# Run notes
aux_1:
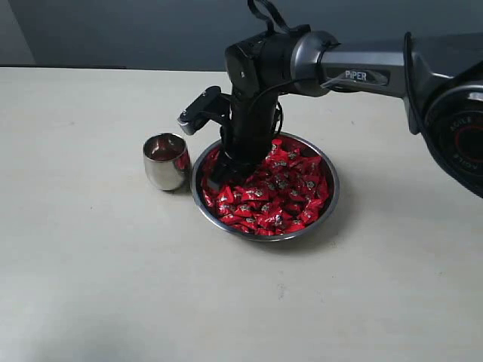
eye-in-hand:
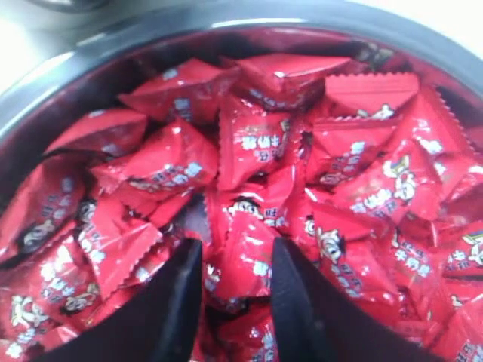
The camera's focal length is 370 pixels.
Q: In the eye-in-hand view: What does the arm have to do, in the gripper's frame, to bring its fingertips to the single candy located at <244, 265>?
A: Right by 2 millimeters, down by 3 millimeters and forward by 4 millimeters.
